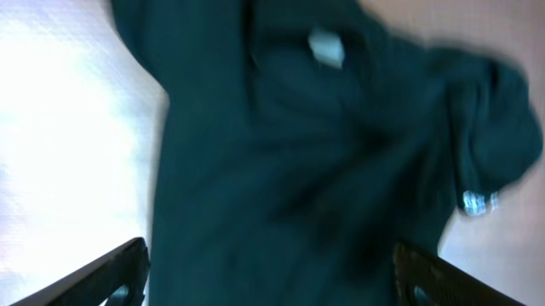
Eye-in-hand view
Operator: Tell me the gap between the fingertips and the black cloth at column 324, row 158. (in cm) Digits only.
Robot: 20.2
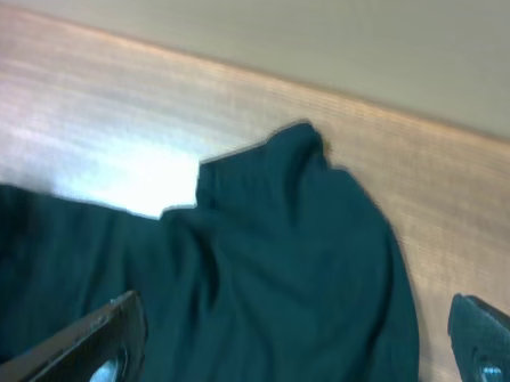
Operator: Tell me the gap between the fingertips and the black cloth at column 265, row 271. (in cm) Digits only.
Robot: 26.1
